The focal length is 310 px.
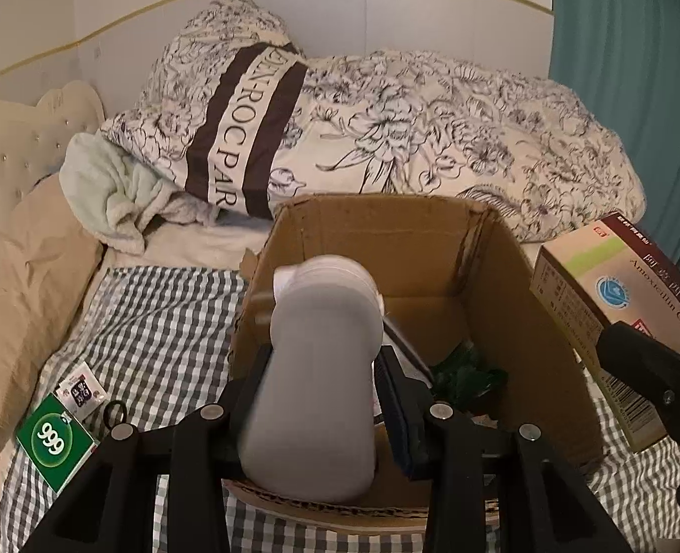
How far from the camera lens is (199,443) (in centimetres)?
6.0

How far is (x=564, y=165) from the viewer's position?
1.511 feet

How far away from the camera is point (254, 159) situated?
1.270ft

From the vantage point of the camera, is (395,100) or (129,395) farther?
(395,100)

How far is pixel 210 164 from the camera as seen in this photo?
38.4cm

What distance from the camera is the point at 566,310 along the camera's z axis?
108 millimetres

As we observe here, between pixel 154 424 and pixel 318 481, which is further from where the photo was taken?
pixel 154 424

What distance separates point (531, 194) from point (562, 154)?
0.182 m

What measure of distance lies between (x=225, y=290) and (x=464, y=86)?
621 millimetres

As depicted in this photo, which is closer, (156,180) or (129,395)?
(129,395)

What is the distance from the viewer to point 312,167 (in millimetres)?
392

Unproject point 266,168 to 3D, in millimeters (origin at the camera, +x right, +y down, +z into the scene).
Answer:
(-98, -146, 391)

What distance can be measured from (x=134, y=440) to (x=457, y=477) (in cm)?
7.9

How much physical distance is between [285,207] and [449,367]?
22.9 cm

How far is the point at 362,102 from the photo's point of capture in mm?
411

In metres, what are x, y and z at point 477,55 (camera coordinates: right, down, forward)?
(0.513, -0.801, 0.824)

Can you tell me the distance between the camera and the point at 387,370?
99 mm
